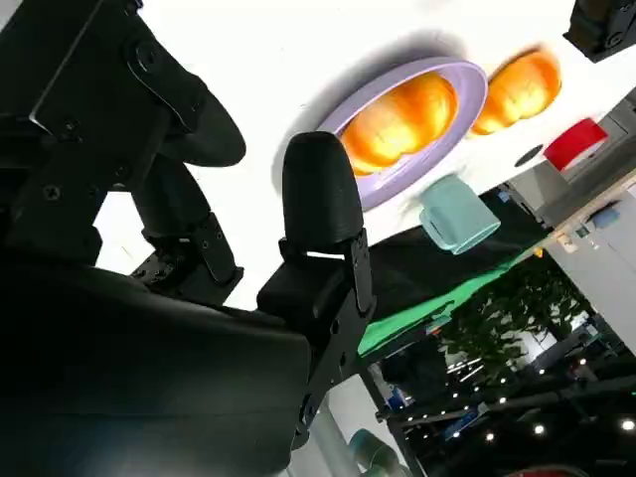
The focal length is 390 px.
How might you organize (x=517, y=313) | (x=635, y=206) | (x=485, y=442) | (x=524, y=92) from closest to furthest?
(x=524, y=92) → (x=635, y=206) → (x=517, y=313) → (x=485, y=442)

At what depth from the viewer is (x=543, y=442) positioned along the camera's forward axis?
397.9cm

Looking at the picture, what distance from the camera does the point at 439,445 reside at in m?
4.425

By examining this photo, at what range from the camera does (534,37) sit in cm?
34.7

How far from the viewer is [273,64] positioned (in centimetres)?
22.0

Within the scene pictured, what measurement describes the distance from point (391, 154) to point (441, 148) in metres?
0.130

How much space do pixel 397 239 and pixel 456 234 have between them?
478 mm

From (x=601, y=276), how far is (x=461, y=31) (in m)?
2.289

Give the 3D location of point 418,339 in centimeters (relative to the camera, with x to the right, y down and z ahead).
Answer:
(39.3, 38.0, 152.4)

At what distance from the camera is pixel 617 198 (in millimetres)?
1826

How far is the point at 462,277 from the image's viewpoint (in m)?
1.020

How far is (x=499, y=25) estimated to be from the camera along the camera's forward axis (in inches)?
11.96

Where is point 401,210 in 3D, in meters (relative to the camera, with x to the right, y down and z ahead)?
(0.121, -0.047, 0.568)

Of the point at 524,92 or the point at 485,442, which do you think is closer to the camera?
the point at 524,92

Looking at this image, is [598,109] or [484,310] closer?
[598,109]

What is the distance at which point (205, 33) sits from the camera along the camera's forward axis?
182 millimetres

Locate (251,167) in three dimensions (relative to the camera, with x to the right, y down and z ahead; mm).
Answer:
(-50, -56, 292)

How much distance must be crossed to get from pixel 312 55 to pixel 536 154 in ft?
2.048

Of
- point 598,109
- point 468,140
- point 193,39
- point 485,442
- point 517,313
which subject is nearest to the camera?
point 193,39

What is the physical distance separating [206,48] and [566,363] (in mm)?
4770

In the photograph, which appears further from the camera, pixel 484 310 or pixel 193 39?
pixel 484 310

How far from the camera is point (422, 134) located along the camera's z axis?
0.281m

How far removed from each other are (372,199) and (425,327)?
3.692ft
